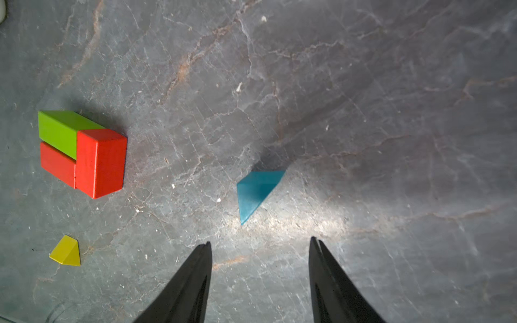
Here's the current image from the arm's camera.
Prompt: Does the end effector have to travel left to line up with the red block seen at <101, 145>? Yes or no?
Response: yes

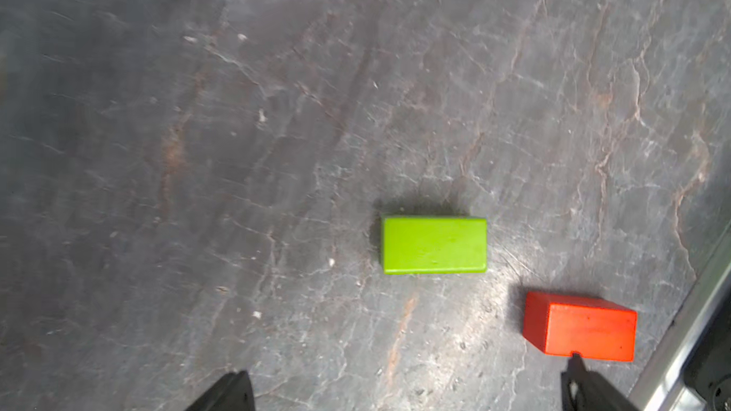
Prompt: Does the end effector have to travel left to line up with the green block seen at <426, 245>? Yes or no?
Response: no

